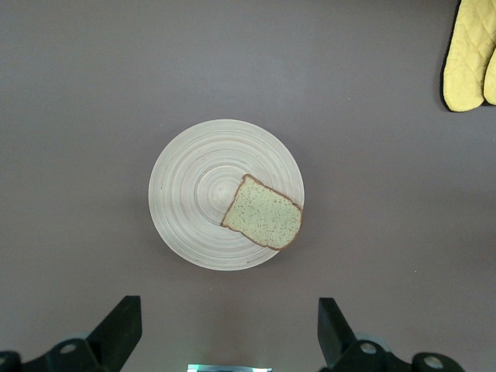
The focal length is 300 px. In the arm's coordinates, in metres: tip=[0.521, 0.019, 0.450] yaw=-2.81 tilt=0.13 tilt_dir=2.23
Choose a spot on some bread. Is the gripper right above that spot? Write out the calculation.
Bread: at (262, 213)
Spot straight below the gripper: (235, 173)
Error right in the picture ≈ 0.049 m
Error up in the picture ≈ -0.075 m
Picture right, in the arm's axes = (cos(yaw), sin(yaw)) = (cos(-2.81), sin(-2.81)) = (-0.946, -0.326)
Picture up, in the arm's axes = (-sin(yaw), cos(yaw)) = (0.326, -0.946)
Move = error right · picture right + error up · picture up = 0.049 · (-0.946, -0.326) + (-0.075) · (0.326, -0.946) = (-0.071, 0.055) m
Goal = tip + move = (0.521, 0.019) + (-0.071, 0.055) = (0.450, 0.074) m
Distance to move = √((-0.071)² + 0.055²) = 0.090 m
Lined up (within 0.02 m)? 0.090 ≥ 0.02, so no
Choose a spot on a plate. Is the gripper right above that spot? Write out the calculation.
Plate: at (198, 170)
Spot straight below the gripper: (235, 173)
Error right in the picture ≈ -0.072 m
Error up in the picture ≈ 0.008 m
Picture right, in the arm's axes = (cos(yaw), sin(yaw)) = (cos(-2.81), sin(-2.81)) = (-0.946, -0.326)
Picture up, in the arm's axes = (-sin(yaw), cos(yaw)) = (0.326, -0.946)
Move = error right · picture right + error up · picture up = -0.072 · (-0.946, -0.326) + 0.008 · (0.326, -0.946) = (0.071, 0.016) m
Goal = tip + move = (0.521, 0.019) + (0.071, 0.016) = (0.592, 0.035) m
Distance to move = √(0.071² + 0.016²) = 0.073 m
Lined up (within 0.02 m)? 0.073 ≥ 0.02, so no
